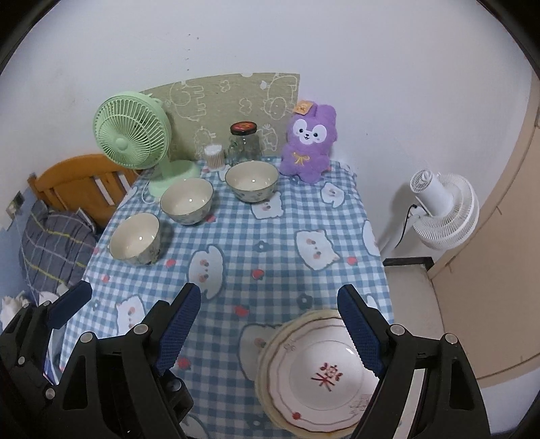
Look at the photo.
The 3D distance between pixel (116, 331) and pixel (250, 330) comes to 27.5 centimetres.
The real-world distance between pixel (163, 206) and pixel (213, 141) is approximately 29.3 centimetres.
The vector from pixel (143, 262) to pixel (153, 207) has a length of 21.4 centimetres.
